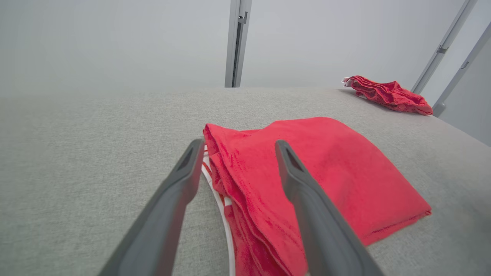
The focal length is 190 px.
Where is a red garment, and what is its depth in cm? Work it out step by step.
Pixel: (388, 94)
Edge pixels: (350, 77), (432, 111)
Apparent size = sqrt((432 - 350)^2 + (111 - 77)^2) = 89 px
Real size ≈ 21.2 cm
Depth = focal length * real size / apparent size = 190 * 21.2 / 89 = 45.3 cm
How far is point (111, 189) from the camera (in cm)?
17.8
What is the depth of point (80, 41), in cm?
53.8
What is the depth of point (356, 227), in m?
0.16
